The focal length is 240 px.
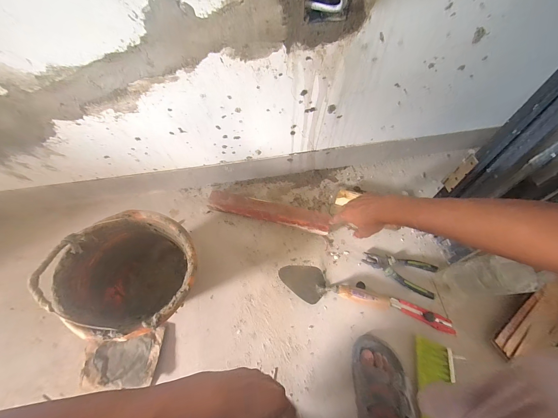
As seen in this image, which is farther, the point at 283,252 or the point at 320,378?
the point at 283,252

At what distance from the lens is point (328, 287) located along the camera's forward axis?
61.2cm

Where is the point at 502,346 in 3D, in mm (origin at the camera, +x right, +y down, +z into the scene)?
(498, 308, 536)

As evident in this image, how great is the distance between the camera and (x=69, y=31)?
0.34 m

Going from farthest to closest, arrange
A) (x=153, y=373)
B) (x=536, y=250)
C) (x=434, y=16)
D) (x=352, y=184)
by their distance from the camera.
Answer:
(x=352, y=184), (x=153, y=373), (x=434, y=16), (x=536, y=250)

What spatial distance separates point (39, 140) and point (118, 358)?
0.51 metres

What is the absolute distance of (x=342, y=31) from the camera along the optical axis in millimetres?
396

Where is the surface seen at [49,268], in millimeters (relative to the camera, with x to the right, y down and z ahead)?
(-434, 113, 453)

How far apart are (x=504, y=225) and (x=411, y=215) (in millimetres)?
107

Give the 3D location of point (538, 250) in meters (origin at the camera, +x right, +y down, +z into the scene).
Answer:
(0.257, 0.041, 0.238)

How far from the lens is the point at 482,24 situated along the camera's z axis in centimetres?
41.9

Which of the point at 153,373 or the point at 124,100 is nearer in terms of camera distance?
the point at 124,100

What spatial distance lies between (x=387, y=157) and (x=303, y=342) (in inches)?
23.12

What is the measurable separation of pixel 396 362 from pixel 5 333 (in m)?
0.93

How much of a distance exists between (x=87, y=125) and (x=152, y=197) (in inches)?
11.87

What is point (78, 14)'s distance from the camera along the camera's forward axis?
326 millimetres

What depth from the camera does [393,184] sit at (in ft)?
2.36

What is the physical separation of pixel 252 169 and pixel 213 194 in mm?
135

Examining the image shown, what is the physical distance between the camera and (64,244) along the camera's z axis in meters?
0.47

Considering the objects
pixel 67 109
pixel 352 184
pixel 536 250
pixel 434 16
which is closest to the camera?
pixel 536 250

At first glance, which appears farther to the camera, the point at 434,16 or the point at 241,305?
the point at 241,305

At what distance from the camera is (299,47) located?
0.41m

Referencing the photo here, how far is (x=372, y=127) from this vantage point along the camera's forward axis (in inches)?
24.72
